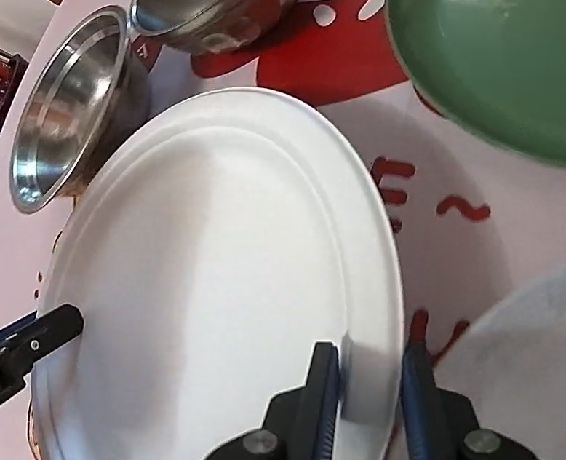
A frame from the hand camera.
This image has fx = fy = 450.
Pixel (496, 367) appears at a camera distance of 0.123 metres.
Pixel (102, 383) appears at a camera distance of 0.204 metres.
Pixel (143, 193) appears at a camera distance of 0.212 metres.
